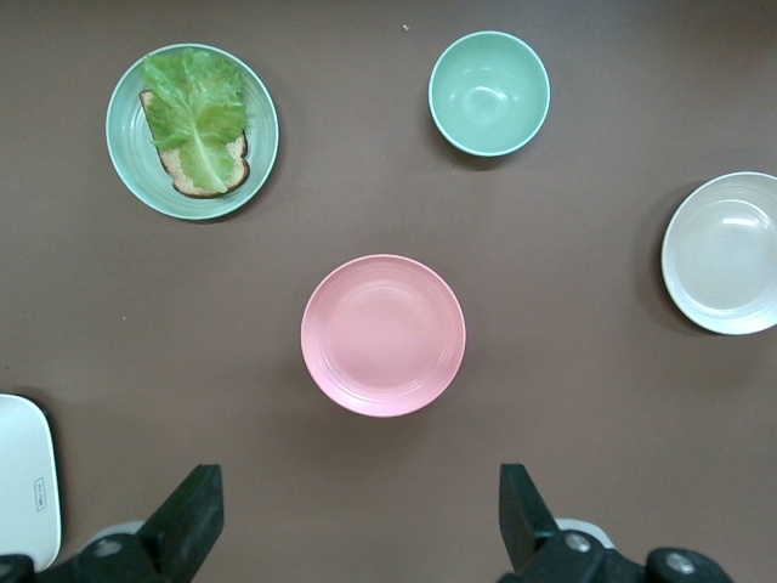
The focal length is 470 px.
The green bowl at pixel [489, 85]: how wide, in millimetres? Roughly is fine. 136
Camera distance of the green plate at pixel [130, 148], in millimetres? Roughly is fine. 555
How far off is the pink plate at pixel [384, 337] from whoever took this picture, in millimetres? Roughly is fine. 589
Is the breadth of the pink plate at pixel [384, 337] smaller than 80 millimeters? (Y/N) N.
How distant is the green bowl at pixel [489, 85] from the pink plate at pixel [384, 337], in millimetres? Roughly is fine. 326
